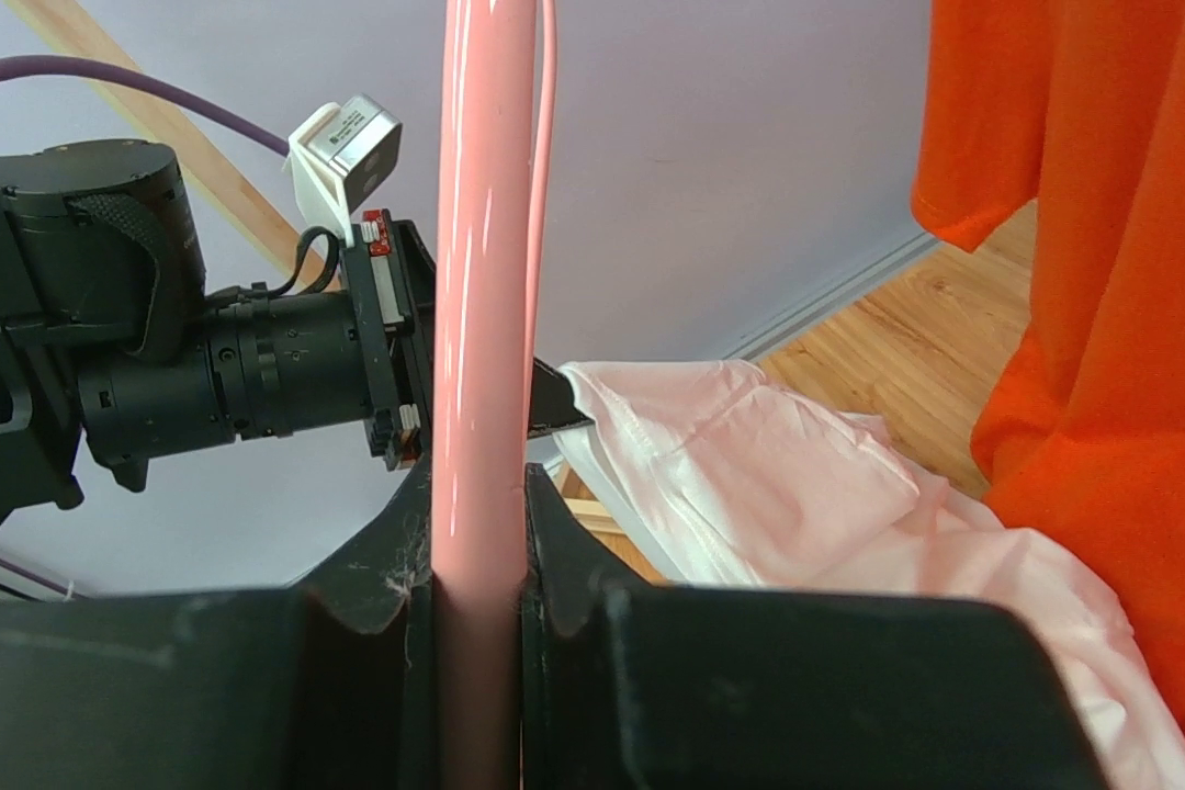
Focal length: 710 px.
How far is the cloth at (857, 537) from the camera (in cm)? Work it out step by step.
Real size ~ 30.9 cm
Endpoints: (578, 406), (1147, 673)
Size in the image = sqrt((1147 - 578)**2 + (673 - 406)**2) = 629 px
Depth = focal length * real size / size in the image = 710 * 30.9 / 629 = 34.9 cm
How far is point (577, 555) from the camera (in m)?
0.092
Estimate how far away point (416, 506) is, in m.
0.112
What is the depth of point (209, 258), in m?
0.568
